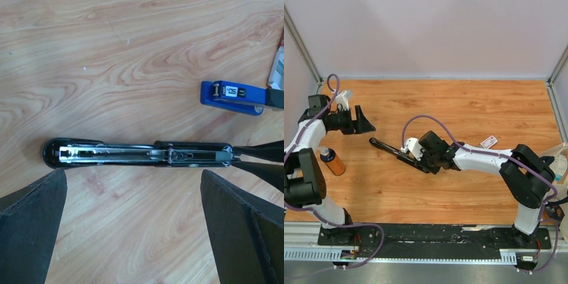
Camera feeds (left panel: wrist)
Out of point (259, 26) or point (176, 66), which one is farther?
point (259, 26)

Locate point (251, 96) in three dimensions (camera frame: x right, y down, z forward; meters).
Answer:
(0.151, -0.063, 0.356)

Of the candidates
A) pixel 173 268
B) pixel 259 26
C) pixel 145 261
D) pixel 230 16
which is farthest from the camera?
pixel 259 26

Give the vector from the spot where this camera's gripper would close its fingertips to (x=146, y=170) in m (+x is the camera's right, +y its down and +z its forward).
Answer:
(0.011, 0.015, 0.160)

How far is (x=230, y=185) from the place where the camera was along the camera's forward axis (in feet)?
0.38

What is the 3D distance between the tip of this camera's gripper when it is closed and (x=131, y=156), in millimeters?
118

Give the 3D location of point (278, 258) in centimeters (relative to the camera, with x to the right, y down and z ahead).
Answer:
(3.8, 3.2, 7.1)

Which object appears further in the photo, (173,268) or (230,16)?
(230,16)

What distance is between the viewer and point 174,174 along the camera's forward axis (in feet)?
1.10

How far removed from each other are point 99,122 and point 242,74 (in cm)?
26.9

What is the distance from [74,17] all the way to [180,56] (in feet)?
0.48

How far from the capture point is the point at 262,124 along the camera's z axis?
45.8 cm

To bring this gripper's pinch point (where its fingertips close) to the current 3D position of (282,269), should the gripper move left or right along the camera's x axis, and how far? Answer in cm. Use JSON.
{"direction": "right", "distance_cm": 4.3}

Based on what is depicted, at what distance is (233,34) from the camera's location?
1.311 feet

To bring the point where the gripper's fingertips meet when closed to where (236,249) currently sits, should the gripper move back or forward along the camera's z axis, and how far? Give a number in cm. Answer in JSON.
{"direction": "back", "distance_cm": 5.1}

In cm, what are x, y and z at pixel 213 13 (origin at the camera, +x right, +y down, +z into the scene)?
(10.4, -18.6, 37.2)

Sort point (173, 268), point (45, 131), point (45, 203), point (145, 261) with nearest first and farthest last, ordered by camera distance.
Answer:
point (45, 203)
point (45, 131)
point (145, 261)
point (173, 268)

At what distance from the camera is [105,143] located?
0.819 ft

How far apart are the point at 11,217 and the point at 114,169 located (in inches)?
7.99

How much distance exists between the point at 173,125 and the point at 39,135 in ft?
0.55

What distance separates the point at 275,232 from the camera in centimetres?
7.2

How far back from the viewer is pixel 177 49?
33.2cm

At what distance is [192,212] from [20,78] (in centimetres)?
27.1

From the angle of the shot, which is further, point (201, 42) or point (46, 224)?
point (201, 42)

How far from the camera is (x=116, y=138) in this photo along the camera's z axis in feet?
0.93

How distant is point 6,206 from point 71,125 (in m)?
0.17

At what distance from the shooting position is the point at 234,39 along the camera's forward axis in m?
0.40
